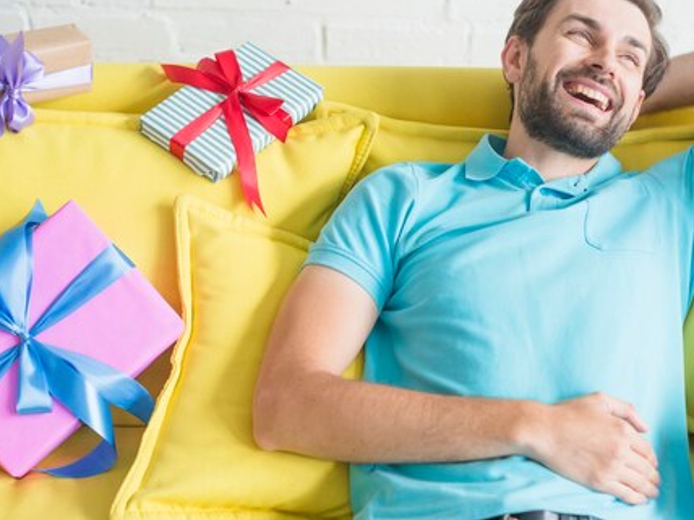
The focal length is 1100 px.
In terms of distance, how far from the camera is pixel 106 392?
1.58 m

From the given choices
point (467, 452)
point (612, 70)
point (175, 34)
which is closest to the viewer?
point (467, 452)

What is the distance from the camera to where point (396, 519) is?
137cm

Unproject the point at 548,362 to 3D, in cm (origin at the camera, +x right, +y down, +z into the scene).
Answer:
(27, 14, 144)

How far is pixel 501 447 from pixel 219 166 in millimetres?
646

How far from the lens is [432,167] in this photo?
1.71 metres

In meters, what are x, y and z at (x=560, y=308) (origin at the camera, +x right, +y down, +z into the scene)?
(0.29, 0.07, 1.47)

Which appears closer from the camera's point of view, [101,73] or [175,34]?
[101,73]

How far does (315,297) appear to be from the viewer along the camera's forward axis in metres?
1.52

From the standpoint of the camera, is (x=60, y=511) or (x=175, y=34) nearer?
(x=60, y=511)

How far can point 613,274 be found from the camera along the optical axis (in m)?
1.50

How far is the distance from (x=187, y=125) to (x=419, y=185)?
1.27 feet

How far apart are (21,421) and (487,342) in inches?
25.9

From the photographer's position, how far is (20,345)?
5.17ft

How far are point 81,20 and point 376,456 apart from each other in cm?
129

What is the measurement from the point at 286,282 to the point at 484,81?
1.76ft

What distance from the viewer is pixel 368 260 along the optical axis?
1.56m

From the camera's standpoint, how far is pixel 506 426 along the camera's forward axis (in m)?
1.36

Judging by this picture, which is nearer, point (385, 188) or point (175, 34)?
point (385, 188)

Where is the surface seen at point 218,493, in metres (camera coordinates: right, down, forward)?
(-0.17, 0.31, 1.46)

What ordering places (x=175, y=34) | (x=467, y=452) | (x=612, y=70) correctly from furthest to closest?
1. (x=175, y=34)
2. (x=612, y=70)
3. (x=467, y=452)

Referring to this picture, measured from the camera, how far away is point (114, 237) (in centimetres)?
169

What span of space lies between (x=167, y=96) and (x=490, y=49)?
2.56 ft
